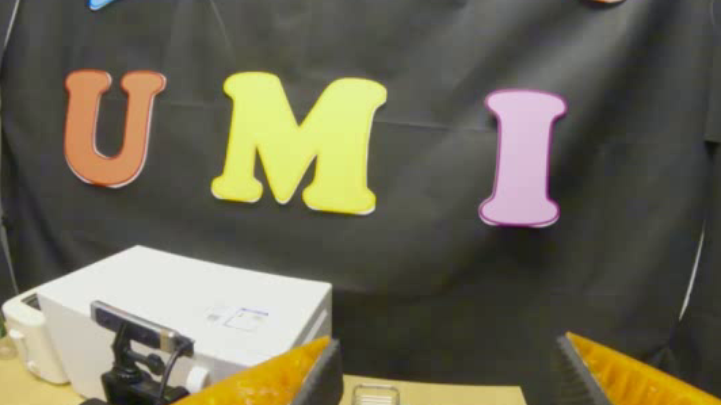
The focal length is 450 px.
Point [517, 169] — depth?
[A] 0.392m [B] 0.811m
B
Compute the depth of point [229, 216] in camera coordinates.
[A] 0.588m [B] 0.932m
B
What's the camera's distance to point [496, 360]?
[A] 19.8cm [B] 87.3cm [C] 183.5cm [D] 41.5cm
B
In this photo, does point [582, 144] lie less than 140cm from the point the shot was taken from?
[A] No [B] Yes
B
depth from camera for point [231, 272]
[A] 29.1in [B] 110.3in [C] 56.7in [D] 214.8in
A
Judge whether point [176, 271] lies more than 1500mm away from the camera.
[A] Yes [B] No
B
